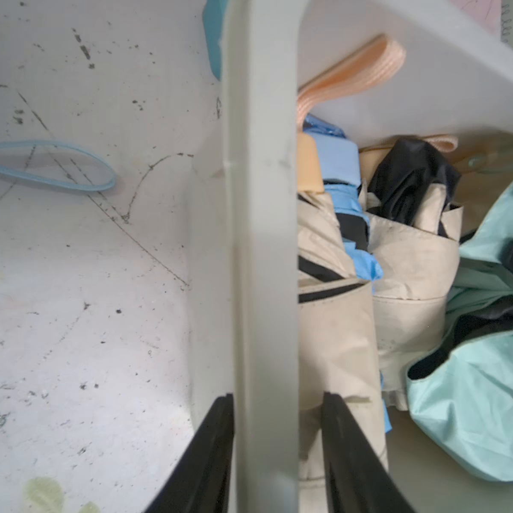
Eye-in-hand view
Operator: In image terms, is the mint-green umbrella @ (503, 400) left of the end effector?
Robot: no
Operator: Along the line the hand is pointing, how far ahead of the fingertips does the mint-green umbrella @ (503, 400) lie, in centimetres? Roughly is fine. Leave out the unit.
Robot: 5
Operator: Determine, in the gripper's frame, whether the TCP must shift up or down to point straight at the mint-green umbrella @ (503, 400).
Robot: down
